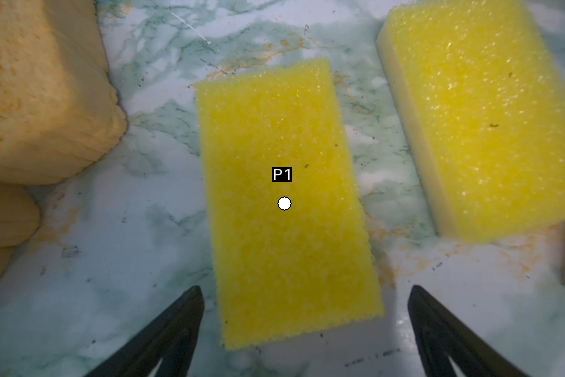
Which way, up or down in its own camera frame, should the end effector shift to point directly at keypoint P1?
up

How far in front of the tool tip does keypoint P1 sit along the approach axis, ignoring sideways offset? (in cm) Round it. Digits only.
2

